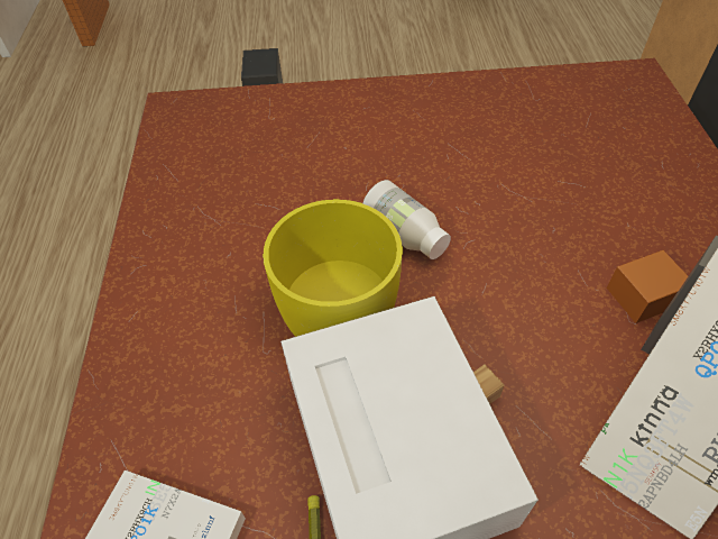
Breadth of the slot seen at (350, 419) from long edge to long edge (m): 0.025
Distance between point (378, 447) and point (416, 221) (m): 0.240
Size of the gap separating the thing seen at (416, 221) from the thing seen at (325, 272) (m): 0.030
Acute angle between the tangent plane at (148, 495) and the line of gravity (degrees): 90
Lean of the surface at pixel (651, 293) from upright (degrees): 89
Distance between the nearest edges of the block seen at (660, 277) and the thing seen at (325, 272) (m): 0.203
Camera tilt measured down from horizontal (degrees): 52
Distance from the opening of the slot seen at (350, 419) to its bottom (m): 0.005
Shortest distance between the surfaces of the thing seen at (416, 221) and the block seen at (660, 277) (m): 0.156
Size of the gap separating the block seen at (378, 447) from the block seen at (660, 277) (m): 0.184
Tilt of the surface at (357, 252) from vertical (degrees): 7
